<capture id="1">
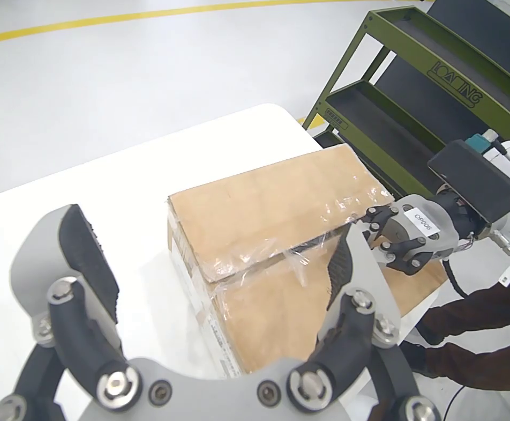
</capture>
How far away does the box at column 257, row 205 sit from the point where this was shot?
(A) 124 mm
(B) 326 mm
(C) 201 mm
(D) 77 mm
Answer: B
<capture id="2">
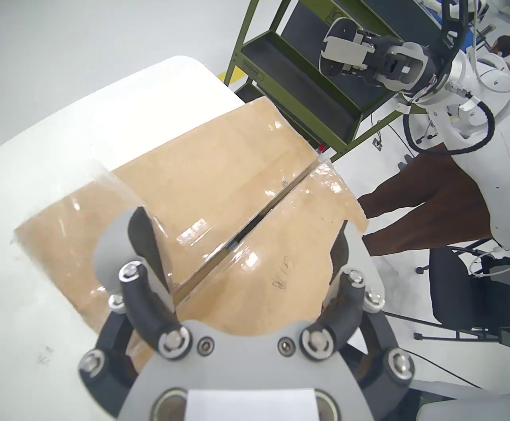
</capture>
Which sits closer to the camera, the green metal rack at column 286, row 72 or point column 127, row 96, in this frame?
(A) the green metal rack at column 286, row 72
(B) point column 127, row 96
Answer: B
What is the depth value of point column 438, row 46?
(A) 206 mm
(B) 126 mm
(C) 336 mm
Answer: A
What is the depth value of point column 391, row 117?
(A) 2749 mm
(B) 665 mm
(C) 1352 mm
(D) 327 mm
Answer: B
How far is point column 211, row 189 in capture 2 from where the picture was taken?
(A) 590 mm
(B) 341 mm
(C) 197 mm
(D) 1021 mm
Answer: C
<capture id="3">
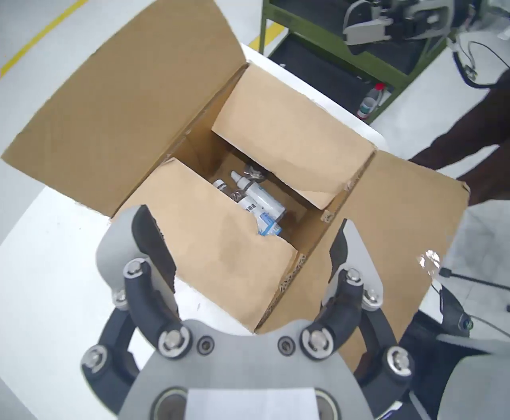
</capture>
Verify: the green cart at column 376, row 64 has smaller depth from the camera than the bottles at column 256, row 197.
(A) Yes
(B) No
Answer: B
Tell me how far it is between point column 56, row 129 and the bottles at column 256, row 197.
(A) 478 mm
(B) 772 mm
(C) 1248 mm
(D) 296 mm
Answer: D
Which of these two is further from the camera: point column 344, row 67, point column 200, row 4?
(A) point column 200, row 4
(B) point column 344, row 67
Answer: B
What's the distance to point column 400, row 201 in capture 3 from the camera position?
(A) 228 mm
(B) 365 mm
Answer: A
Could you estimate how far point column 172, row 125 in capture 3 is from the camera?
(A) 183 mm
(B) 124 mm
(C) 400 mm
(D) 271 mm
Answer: D
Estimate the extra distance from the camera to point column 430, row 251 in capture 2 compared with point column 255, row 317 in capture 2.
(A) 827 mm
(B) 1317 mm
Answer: A
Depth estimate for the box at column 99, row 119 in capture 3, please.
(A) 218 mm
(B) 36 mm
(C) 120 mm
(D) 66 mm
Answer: A
